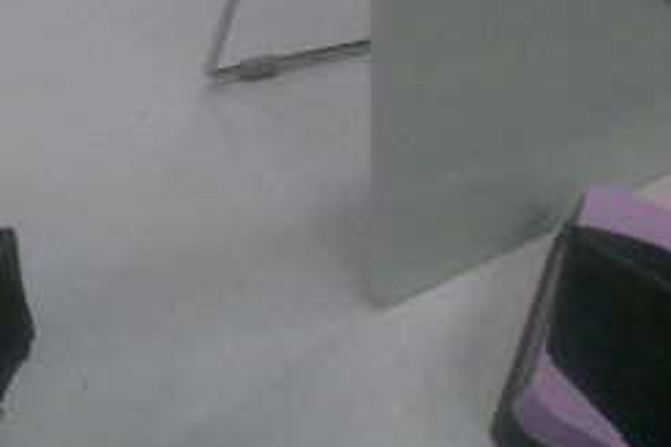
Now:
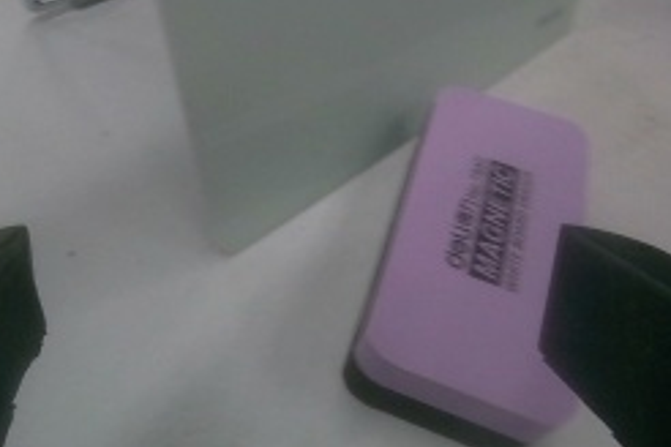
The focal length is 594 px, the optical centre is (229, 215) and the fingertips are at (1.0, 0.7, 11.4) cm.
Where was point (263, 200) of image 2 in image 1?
[419, 261]
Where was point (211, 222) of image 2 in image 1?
[373, 272]
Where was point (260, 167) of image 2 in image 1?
[422, 229]
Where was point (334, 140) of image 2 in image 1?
[485, 217]
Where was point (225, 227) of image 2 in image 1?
[383, 279]
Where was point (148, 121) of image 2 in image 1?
[312, 180]
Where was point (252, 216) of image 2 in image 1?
[407, 274]
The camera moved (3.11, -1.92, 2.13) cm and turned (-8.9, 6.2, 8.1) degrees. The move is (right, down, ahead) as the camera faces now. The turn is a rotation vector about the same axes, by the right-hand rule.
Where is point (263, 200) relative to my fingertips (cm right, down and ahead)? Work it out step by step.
In image 1: (419, 261)
Lens distortion: small
Without the rotation = (419, 261) rotated by (8.9, -6.2, -8.1) degrees = (349, 147)
Disparity in x = 349 − 263 = 86 px
Pixels from centre = 349 − 229 = 120 px
Depth = (focal length × move right − pixels from centre × move ahead) / disparity = (594 × 3.11 − 120 × 2.13) / 86 = (1847.34 − 255.6) / 86 = 1591.74 / 86 = 18.5 cm
Right of the camera = (x − centre x) × depth / focal length = (263 − 229) × 18.5 / 594 = 1.1 cm
Down from the camera = (y − centre y) × depth / focal length = (200 − 215) × 18.5 / 594 = -0.5 cm
From the fingertips = (right, down, depth) − fingertips = (1.1, -0.5, 18.5) − (1.0, 0.7, 11.4) = (0.1, -1.2, 7.1) cm
Would the fingertips close on that exact spot? no
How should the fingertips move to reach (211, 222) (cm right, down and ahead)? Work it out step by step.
In image 1: (373, 272)
Lens distortion: small
Without the rotation = (373, 272) rotated by (8.9, -6.2, -8.1) degrees = (306, 164)
Disparity in x = 306 − 211 = 95 px
Pixels from centre = 306 − 229 = 77 px
Depth = (focal length × move right − pixels from centre × move ahead) / disparity = (594 × 3.11 − 77 × 2.13) / 95 = (1847.34 − 164.01) / 95 = 1683.33 / 95 = 17.7 cm
Right of the camera = (x − centre x) × depth / focal length = (211 − 229) × 17.7 / 594 = -0.5 cm
Down from the camera = (y − centre y) × depth / focal length = (222 − 215) × 17.7 / 594 = 0.2 cm
From the fingertips = (right, down, depth) − fingertips = (-0.5, 0.2, 17.7) − (1.0, 0.7, 11.4) = (-1.5, -0.5, 6.3) cm
Would the fingertips close on that exact spot? no
